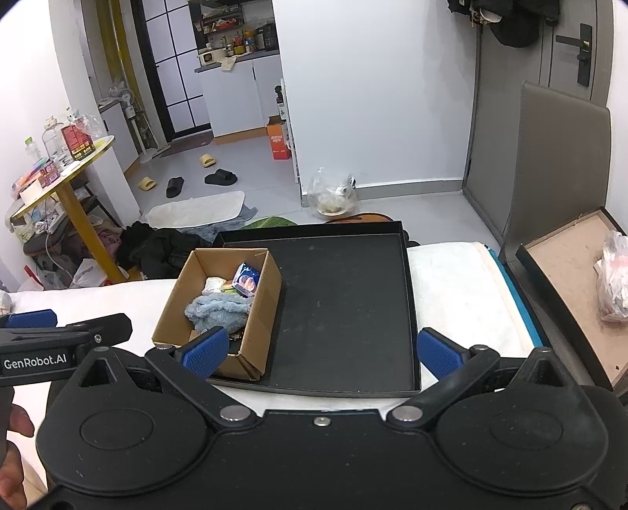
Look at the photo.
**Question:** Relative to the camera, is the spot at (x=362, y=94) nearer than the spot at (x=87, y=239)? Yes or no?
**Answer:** no

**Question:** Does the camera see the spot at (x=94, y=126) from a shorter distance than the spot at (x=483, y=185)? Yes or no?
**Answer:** yes

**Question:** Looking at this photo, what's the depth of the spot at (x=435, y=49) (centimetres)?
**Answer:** approx. 93.2 cm

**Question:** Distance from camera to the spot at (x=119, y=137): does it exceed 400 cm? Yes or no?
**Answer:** no

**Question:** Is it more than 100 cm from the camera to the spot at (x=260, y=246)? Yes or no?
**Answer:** no

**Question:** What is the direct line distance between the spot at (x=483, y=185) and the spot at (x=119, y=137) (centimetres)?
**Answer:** approx. 274.6 cm

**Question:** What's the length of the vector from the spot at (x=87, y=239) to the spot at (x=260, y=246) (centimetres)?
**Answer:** approx. 85.6 cm

